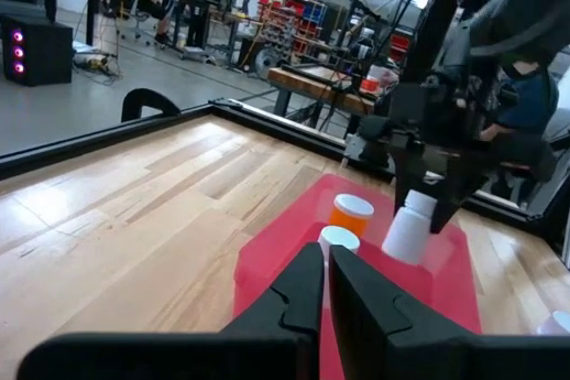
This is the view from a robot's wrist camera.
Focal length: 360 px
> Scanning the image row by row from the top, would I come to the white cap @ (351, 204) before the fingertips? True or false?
true
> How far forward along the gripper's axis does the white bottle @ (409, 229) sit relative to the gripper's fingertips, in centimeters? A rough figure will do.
roughly 22cm
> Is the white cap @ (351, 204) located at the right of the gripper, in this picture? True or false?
true
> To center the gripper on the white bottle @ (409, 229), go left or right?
right
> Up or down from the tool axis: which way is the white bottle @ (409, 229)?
down
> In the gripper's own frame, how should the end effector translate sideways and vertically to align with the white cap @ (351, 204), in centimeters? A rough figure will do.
right by 5cm, then down by 8cm
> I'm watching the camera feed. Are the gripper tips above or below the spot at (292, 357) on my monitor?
above
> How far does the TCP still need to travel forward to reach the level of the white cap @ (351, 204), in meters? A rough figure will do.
roughly 0.27m
